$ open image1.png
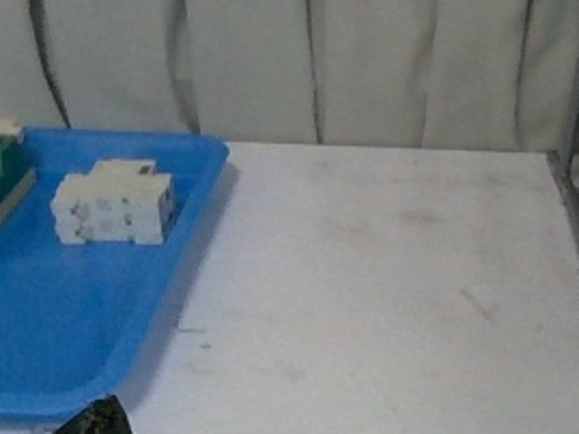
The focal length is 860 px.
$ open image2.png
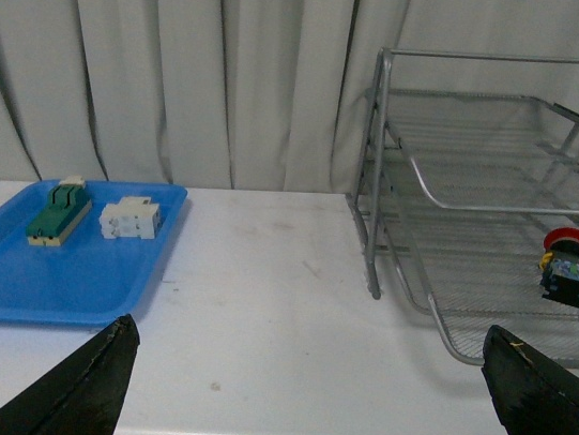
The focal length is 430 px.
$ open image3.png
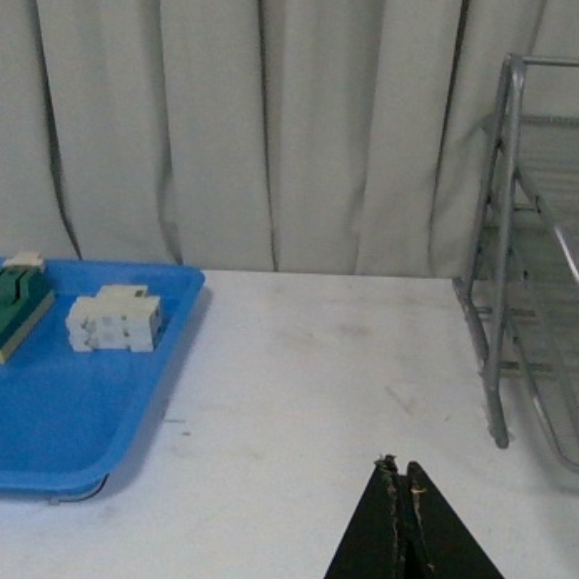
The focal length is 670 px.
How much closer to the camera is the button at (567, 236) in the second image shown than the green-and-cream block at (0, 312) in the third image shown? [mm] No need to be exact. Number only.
203
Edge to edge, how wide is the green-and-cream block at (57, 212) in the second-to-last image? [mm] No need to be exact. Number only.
58
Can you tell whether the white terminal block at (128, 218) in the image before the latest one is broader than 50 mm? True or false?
true
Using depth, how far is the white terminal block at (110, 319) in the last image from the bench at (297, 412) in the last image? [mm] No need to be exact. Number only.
195
